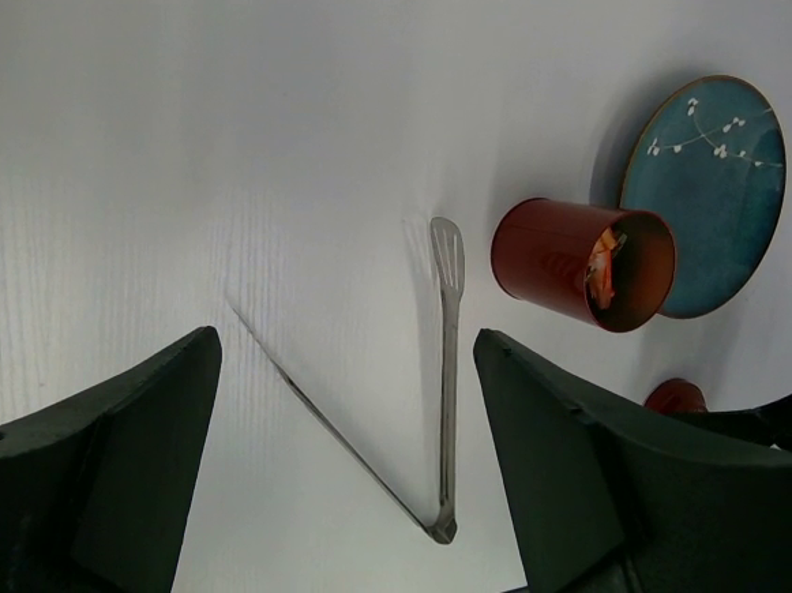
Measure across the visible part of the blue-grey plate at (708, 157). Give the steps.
True span: about 21.3 cm
Edges: (672, 315), (731, 78)
Span in the image = sqrt((731 - 672)^2 + (315 - 78)^2) = 244 px
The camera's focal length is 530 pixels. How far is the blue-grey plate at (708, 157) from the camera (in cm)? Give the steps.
Distance = focal length * true span / span in the image = 530 * 21.3 / 244 = 46.3 cm
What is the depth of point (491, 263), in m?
0.428
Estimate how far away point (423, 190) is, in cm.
39.3
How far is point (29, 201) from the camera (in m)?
0.299
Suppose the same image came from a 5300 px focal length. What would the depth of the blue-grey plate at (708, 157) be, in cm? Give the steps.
Distance = focal length * true span / span in the image = 5300 * 21.3 / 244 = 462.7 cm
